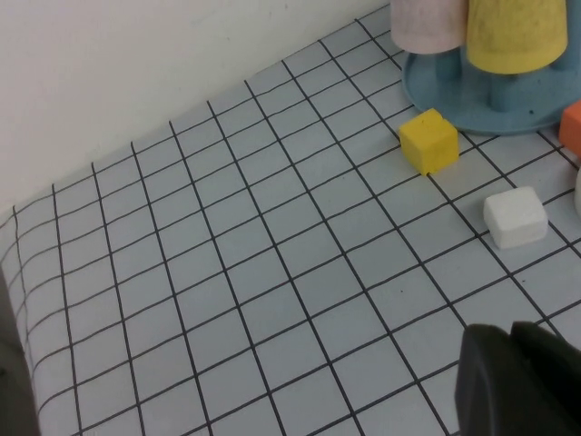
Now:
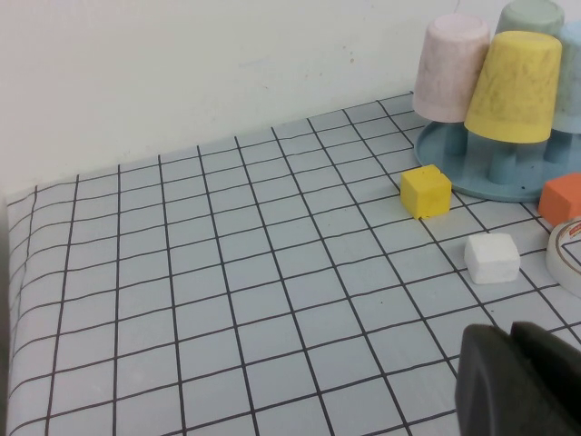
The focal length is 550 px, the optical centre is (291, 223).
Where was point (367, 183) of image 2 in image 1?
[362, 136]
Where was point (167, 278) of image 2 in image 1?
[171, 298]
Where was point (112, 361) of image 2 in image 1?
[135, 408]
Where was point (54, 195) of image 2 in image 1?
[35, 215]
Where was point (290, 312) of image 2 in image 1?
[306, 318]
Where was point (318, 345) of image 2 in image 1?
[342, 355]
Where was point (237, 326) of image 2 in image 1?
[254, 346]
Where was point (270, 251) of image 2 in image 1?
[272, 245]
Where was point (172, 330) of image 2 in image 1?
[188, 361]
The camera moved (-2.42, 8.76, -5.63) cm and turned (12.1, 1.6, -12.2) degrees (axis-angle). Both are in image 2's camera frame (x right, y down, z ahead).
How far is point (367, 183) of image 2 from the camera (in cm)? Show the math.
Match in image 1: (362, 136)
Lens distortion: small
Corrected for the turn = (362, 136) rotated by (-12.1, -1.6, 12.2) degrees = (350, 267)
Shift in y = 267 − 183 = 84 px
Pixels from centre = 267 − 223 = 44 px
Depth = (focal length × move down − pixels from centre × move ahead) / shift = (550 × 8.76 − 44 × (-5.63)) / 84 = (4818 − (-247.72)) / 84 = 5065.72 / 84 = 60.3 cm
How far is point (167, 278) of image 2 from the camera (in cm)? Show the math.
Match in image 1: (171, 298)
Lens distortion: small
Corrected for the turn = (171, 298) rotated by (-12.1, -1.6, 12.2) degrees = (122, 391)
Shift in y = 391 − 278 = 113 px
Pixels from centre = 391 − 223 = 168 px
Depth = (focal length × move down − pixels from centre × move ahead) / shift = (550 × 8.76 − 168 × (-5.63)) / 113 = (4818 − (-945.84)) / 113 = 5763.84 / 113 = 51.0 cm
